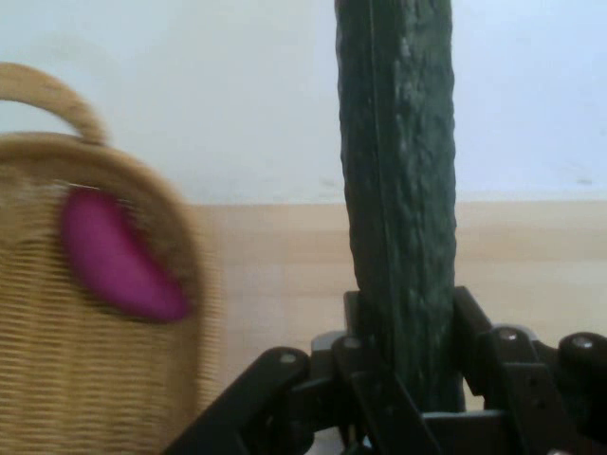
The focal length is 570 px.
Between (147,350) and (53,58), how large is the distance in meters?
0.25

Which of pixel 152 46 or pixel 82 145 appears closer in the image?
pixel 82 145

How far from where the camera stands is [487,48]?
46.4cm

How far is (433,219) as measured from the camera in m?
0.15

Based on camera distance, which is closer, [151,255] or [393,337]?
[393,337]

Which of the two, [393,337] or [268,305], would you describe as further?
[268,305]

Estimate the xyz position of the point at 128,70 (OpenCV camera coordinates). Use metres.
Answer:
(-0.139, -0.124, 0.458)

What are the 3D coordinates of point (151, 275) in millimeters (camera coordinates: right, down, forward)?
(-100, 32, 377)

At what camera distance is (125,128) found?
0.44 meters

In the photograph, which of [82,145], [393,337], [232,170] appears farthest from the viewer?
[232,170]

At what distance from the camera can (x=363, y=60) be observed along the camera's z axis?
14.8cm

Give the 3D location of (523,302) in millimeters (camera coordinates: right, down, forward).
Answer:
(152, 53, 402)

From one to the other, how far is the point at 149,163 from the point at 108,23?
0.13 metres

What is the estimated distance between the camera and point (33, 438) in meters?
0.37

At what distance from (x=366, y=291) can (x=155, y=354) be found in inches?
10.34

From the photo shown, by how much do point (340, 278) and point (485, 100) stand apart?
0.18 m

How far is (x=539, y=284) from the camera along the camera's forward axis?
0.41m

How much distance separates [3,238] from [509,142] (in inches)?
14.84

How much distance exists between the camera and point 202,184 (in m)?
0.43

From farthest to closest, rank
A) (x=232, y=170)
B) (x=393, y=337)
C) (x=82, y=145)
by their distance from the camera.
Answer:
(x=232, y=170), (x=82, y=145), (x=393, y=337)

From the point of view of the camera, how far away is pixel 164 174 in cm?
43.2

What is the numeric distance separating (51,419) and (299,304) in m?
0.17

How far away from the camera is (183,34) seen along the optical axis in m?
0.47
